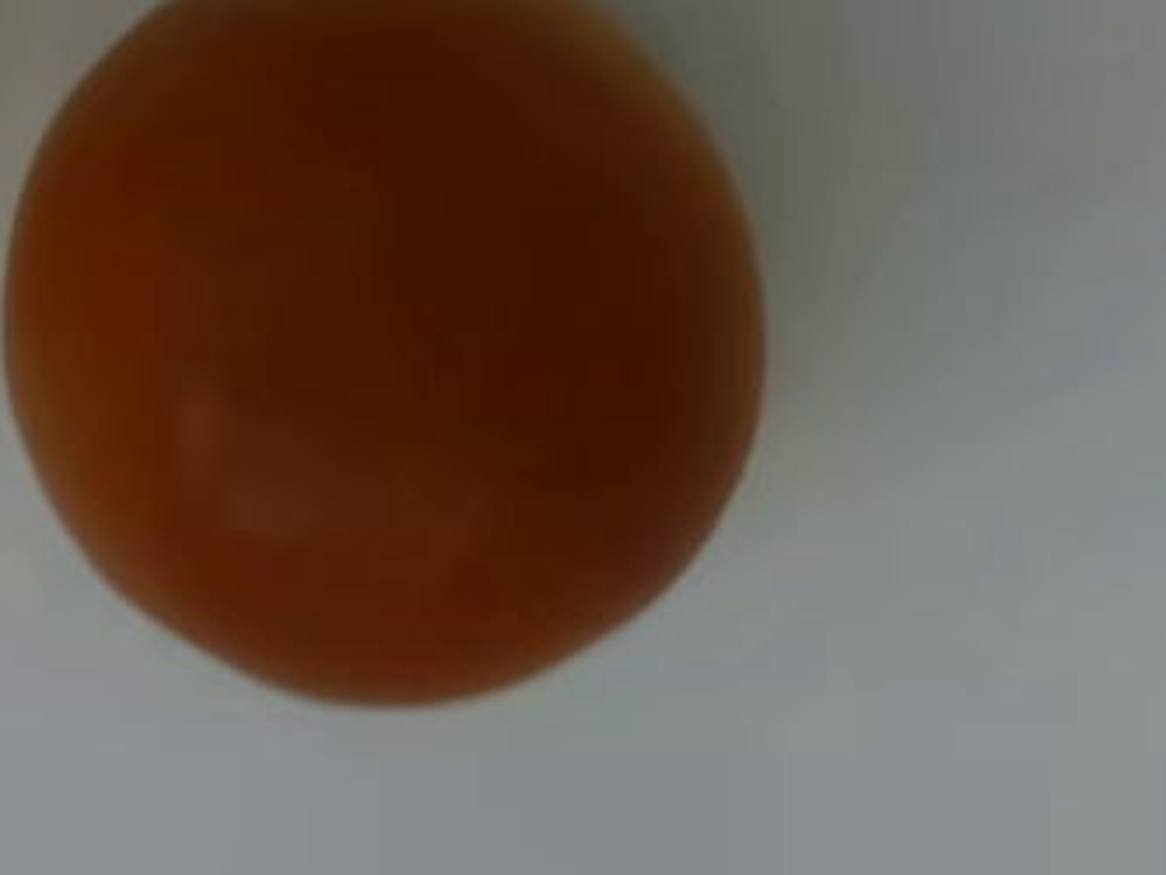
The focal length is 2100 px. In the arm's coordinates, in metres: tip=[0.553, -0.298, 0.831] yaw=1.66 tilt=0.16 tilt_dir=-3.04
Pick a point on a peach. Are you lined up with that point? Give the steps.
Peach: pixel (390, 313)
Where the gripper would land: (434, 538)
Gap right in the image ≈ -0.004 m
Gap up in the image ≈ 0.016 m
Image right, in the arm's axes = (cos(yaw), sin(yaw)) = (cos(1.66), sin(1.66)) = (-0.089, 0.996)
Image up, in the arm's axes = (-sin(yaw), cos(yaw)) = (-0.996, -0.089)
Move = gap right · image right + gap up · image up = -0.004 · (-0.089, 0.996) + 0.016 · (-0.996, -0.089) = (-0.016, -0.005) m
Target = tip + move = (0.553, -0.298) + (-0.016, -0.005) = (0.537, -0.303) m
Distance to move = √((-0.016)² + (-0.005)²) = 0.017 m
Lined up (within 0.02 m)? 0.017 < 0.02, so yes
